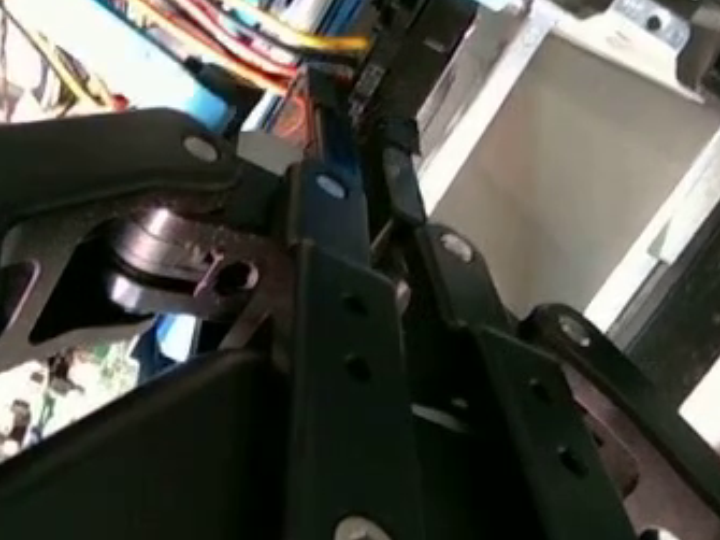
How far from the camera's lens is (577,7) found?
0.537 ft

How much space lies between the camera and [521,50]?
166 millimetres

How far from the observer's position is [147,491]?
0.069 meters

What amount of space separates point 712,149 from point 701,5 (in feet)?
0.090

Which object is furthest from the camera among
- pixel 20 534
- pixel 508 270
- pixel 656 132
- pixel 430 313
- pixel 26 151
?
pixel 508 270

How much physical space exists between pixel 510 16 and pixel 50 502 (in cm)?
13.2

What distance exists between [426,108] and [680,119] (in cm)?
5.7

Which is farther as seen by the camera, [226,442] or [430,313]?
[430,313]

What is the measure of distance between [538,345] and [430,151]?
0.064 m

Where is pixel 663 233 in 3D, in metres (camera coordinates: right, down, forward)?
(0.060, -0.008, 0.174)

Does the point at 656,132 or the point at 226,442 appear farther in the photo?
the point at 656,132

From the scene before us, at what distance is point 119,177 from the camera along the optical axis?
0.094 m

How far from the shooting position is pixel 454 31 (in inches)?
6.49

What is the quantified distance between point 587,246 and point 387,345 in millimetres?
137

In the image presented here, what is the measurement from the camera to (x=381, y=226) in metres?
0.130

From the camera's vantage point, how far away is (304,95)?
14.6cm

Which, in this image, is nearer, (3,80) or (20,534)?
(20,534)

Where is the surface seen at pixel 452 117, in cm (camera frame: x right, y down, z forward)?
(1.9, -3.1, 17.4)

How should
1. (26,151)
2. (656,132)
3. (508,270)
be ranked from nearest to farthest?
(26,151) < (656,132) < (508,270)

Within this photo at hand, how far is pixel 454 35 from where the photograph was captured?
0.165 m

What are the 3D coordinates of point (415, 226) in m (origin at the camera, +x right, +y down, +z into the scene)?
(0.008, -0.007, 0.127)

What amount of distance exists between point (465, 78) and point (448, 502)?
0.105 meters

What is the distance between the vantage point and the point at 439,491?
8.6 cm
